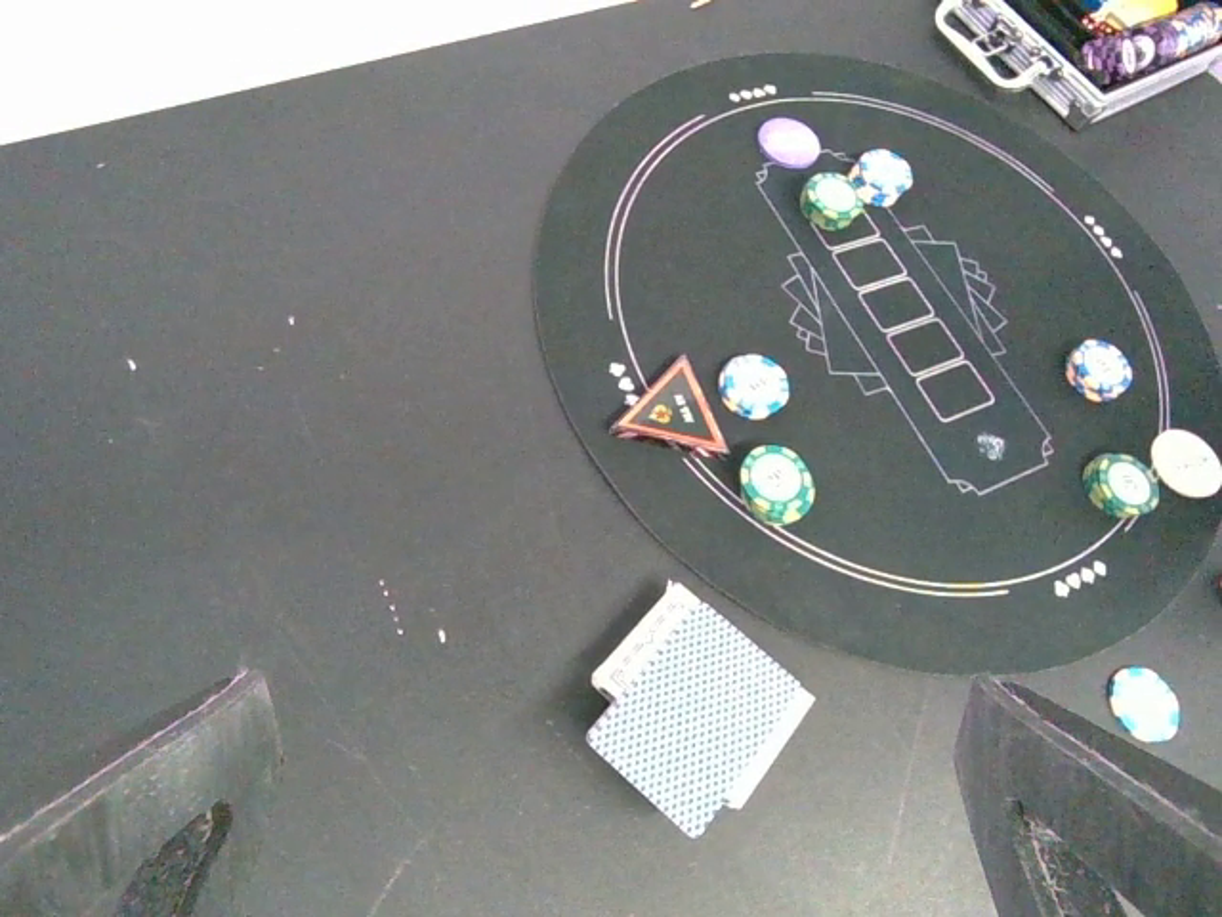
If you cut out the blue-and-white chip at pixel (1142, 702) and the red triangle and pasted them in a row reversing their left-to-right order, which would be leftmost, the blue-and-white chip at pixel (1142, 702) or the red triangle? the blue-and-white chip
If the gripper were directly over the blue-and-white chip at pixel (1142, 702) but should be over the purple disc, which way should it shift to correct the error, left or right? left
